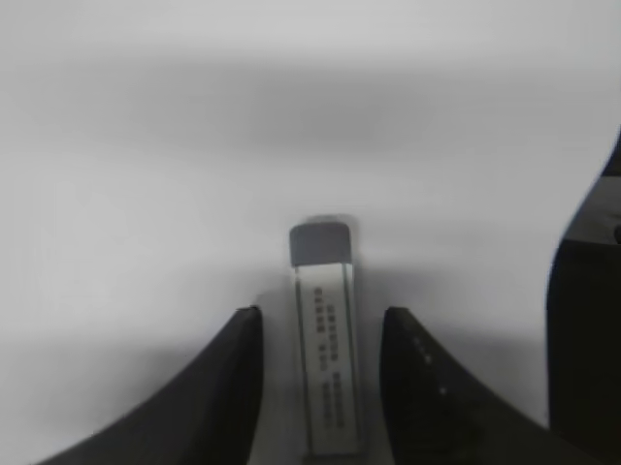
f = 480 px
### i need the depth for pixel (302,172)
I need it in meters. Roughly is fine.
about 0.13 meters

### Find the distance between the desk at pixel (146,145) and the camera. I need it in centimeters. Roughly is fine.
about 13 centimeters

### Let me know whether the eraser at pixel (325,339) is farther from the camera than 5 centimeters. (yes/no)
yes

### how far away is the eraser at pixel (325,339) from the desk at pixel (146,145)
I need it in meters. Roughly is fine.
about 0.07 meters

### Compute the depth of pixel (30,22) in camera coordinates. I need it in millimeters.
about 130 millimeters

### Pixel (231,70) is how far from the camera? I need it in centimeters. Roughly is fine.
about 13 centimeters

